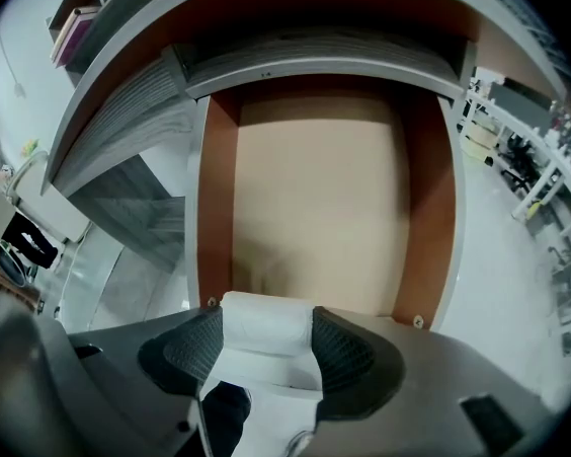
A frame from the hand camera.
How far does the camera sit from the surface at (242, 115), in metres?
0.140 metres.
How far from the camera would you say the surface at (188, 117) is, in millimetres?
96 millimetres.
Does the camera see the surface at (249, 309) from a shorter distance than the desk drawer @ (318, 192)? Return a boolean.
True
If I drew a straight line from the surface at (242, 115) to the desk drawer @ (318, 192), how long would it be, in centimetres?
11.8 centimetres.
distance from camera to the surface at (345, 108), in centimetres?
12.6 centimetres.
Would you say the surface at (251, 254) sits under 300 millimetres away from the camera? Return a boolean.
True
